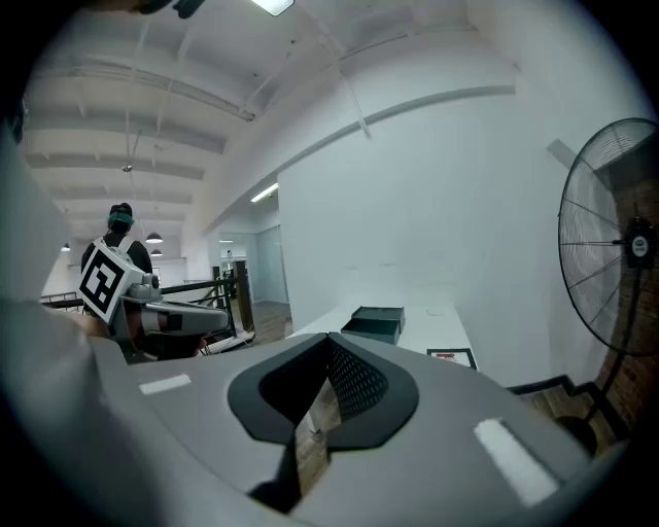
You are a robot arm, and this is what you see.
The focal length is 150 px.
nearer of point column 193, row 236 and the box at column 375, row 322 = the box at column 375, row 322
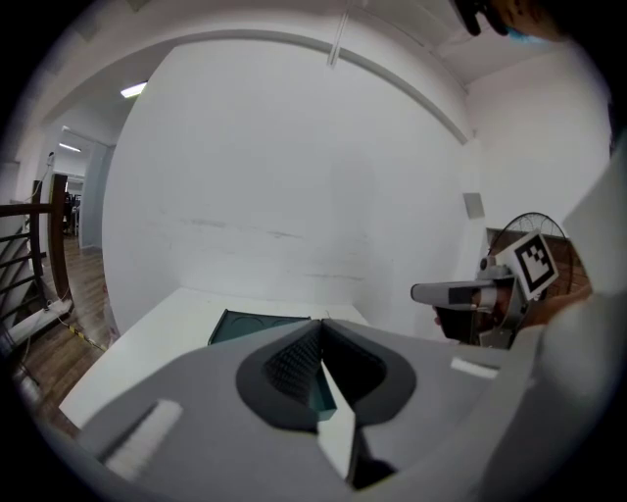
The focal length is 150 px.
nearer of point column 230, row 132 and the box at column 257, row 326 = the box at column 257, row 326
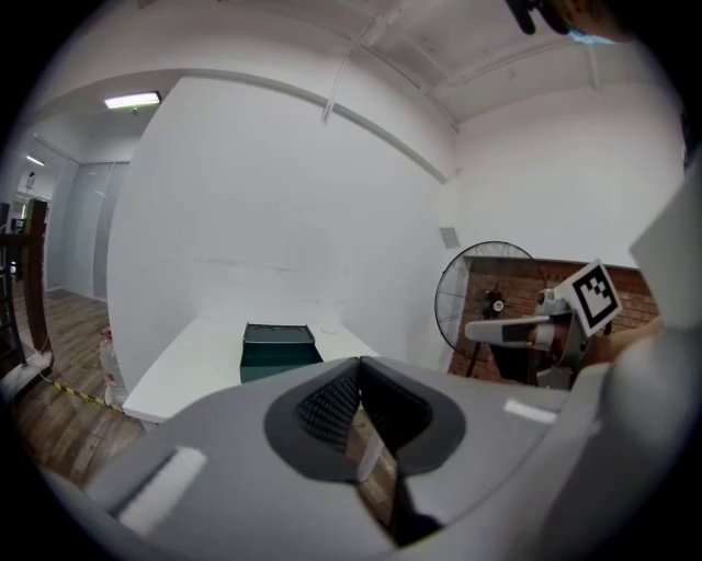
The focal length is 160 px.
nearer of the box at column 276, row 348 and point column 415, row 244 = the box at column 276, row 348
